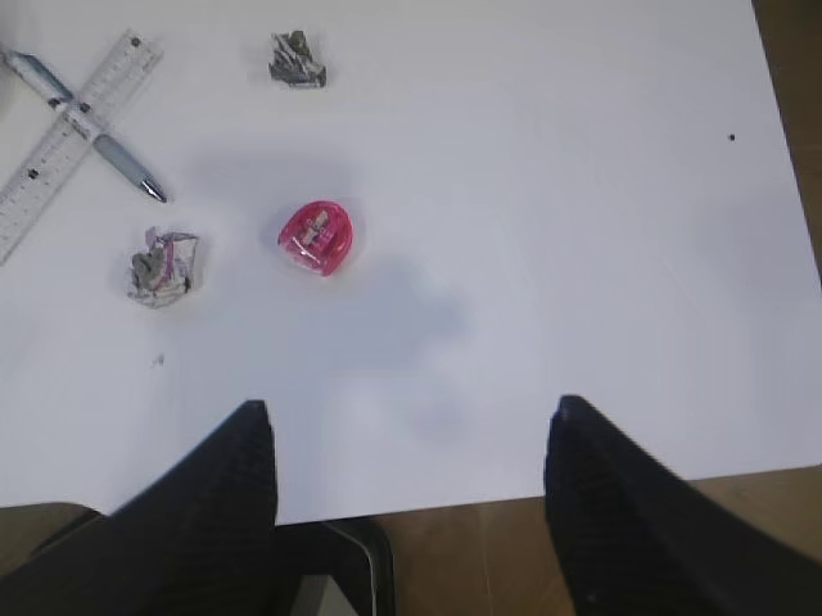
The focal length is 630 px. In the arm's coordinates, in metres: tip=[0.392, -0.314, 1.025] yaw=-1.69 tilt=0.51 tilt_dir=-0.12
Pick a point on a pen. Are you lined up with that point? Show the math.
Pen: pixel (30, 69)
Where the gripper would land: (400, 360)
Error right in the image ≈ -0.224 m
Error up in the image ≈ 0.179 m
Image right, in the arm's axes = (cos(yaw), sin(yaw)) = (cos(-1.69), sin(-1.69)) = (-0.119, -0.993)
Image up, in the arm's axes = (-sin(yaw), cos(yaw)) = (0.993, -0.119)
Move = error right × image right + error up × image up = -0.224 × (-0.119, -0.993) + 0.179 × (0.993, -0.119) = (0.204, 0.201) m
Target = tip + move = (0.392, -0.314) + (0.204, 0.201) = (0.596, -0.113) m
Length of the move = √(0.204² + 0.201²) = 0.286 m
Lined up (within 0.02 m)? 0.286 ≥ 0.02, so no
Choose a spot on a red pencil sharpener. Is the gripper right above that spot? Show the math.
Red pencil sharpener: pixel (317, 236)
Where the gripper would land: (400, 360)
Error right in the image ≈ -0.047 m
Error up in the image ≈ 0.071 m
Image right, in the arm's axes = (cos(yaw), sin(yaw)) = (cos(-1.69), sin(-1.69)) = (-0.119, -0.993)
Image up, in the arm's axes = (-sin(yaw), cos(yaw)) = (0.993, -0.119)
Move = error right × image right + error up × image up = -0.047 × (-0.119, -0.993) + 0.071 × (0.993, -0.119) = (0.076, 0.038) m
Target = tip + move = (0.392, -0.314) + (0.076, 0.038) = (0.468, -0.276) m
Length of the move = √(0.076² + 0.038²) = 0.085 m
Lined up (within 0.02 m)? 0.085 ≥ 0.02, so no
